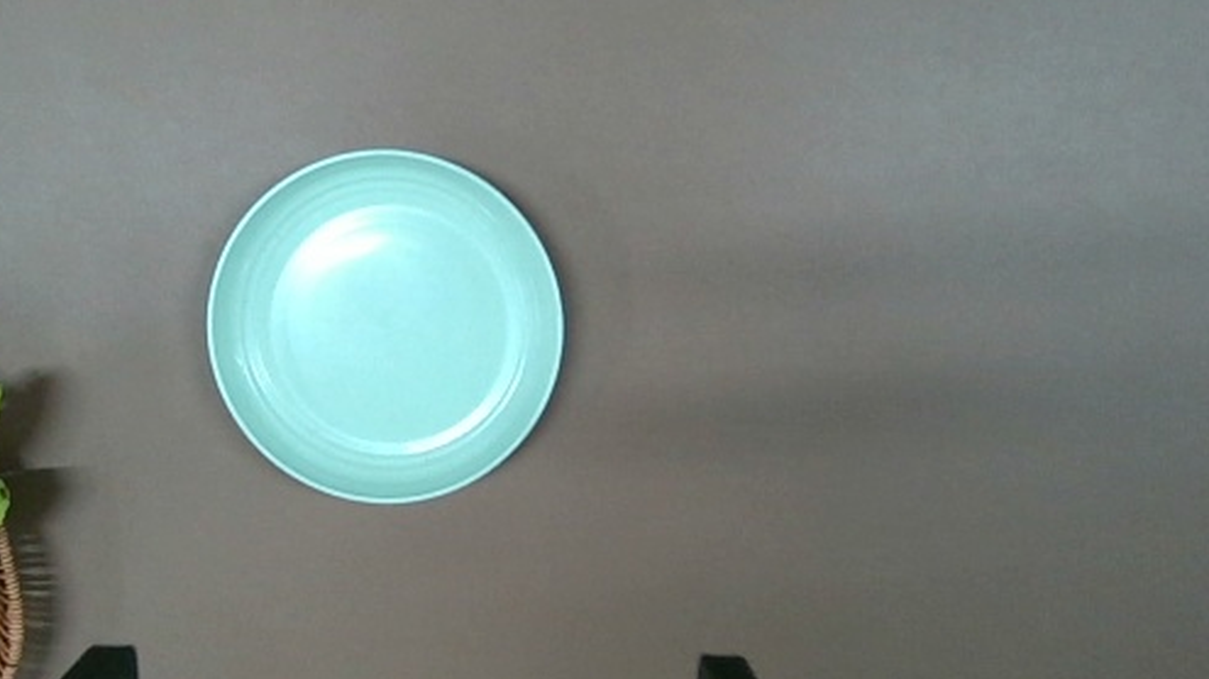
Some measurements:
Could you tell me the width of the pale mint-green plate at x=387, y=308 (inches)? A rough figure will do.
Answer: Looks like 8 in.
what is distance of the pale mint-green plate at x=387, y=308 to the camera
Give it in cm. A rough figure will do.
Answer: Its depth is about 55 cm.
